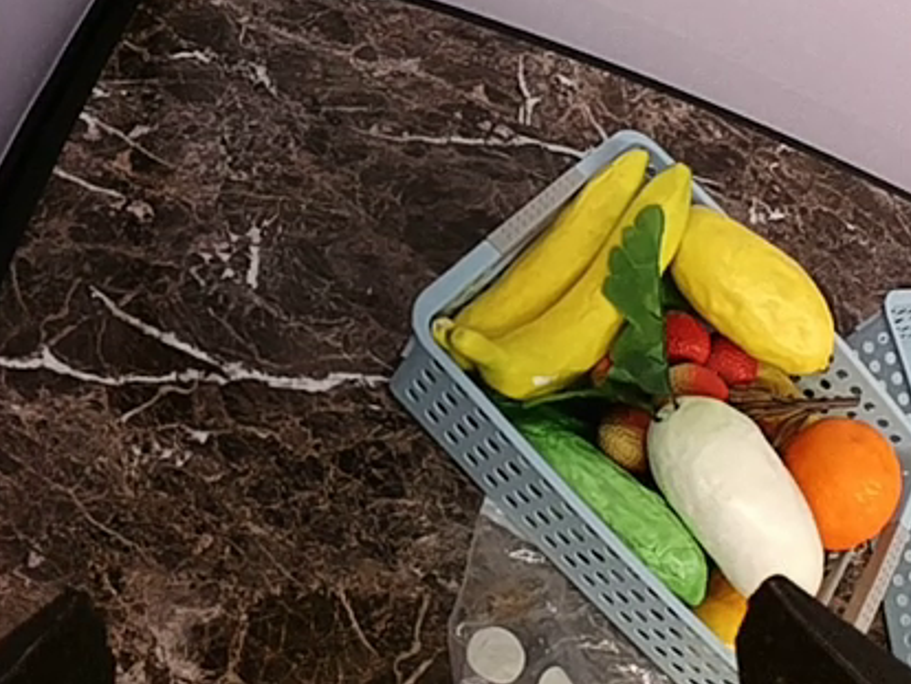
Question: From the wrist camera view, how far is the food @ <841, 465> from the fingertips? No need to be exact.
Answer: ~34 cm

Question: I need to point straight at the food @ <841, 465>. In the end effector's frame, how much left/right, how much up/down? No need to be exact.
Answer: 22 cm to the right; 16 cm down

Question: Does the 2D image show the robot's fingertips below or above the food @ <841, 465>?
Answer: below

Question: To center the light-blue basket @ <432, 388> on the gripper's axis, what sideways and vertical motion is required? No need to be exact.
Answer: 1 cm to the right; 12 cm down

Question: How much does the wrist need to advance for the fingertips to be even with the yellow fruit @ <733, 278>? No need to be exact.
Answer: ~27 cm

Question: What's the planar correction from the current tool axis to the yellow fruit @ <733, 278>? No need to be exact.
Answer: 17 cm to the right; 8 cm down

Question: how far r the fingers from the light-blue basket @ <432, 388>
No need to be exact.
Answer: ~26 cm

